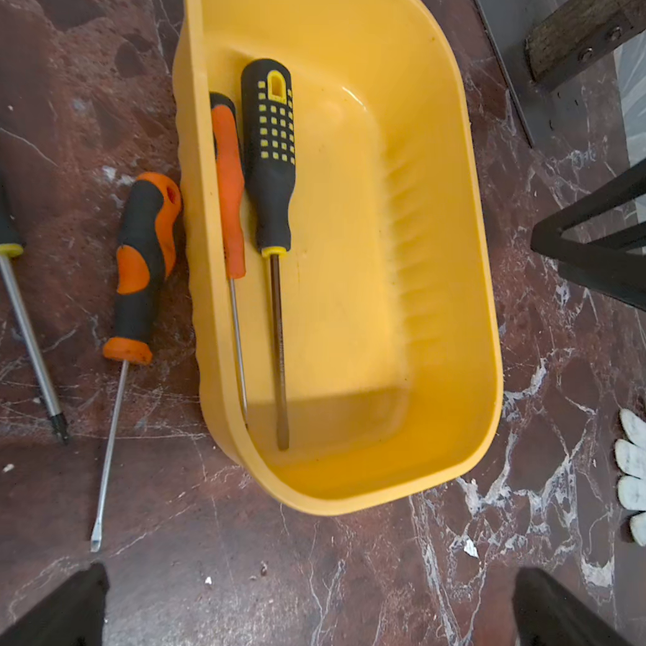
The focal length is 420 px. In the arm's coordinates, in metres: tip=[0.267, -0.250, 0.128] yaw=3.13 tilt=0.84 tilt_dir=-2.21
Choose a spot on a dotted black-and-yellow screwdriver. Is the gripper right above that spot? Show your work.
Dotted black-and-yellow screwdriver: at (269, 146)
Going straight down, the gripper lands at: (166, 513)
Gap right in the picture ≈ 0.032 m
Gap up in the picture ≈ 0.167 m
Picture right, in the arm's axes = (cos(yaw), sin(yaw)) = (cos(3.13), sin(3.13)) = (-1.000, 0.012)
Picture up, in the arm's axes = (-sin(yaw), cos(yaw)) = (-0.012, -1.000)
Move = gap right * picture right + gap up * picture up = 0.032 * (-1.000, 0.012) + 0.167 * (-0.012, -1.000) = (-0.034, -0.167) m
Target = tip + move = (0.267, -0.250) + (-0.034, -0.167) = (0.233, -0.417) m
Distance to move = sqrt((-0.034)^2 + (-0.167)^2) = 0.170 m
Lined up (within 0.02 m)? 0.170 >= 0.02, so no
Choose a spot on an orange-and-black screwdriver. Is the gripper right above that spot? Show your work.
Orange-and-black screwdriver: at (228, 161)
Going straight down, the gripper lands at: (166, 513)
Gap right in the picture ≈ 0.012 m
Gap up in the picture ≈ 0.155 m
Picture right, in the arm's axes = (cos(yaw), sin(yaw)) = (cos(3.13), sin(3.13)) = (-1.000, 0.012)
Picture up, in the arm's axes = (-sin(yaw), cos(yaw)) = (-0.012, -1.000)
Move = gap right * picture right + gap up * picture up = 0.012 * (-1.000, 0.012) + 0.155 * (-0.012, -1.000) = (-0.014, -0.155) m
Target = tip + move = (0.267, -0.250) + (-0.014, -0.155) = (0.253, -0.405) m
Distance to move = sqrt((-0.014)^2 + (-0.155)^2) = 0.156 m
Lined up (within 0.02 m)? 0.156 >= 0.02, so no
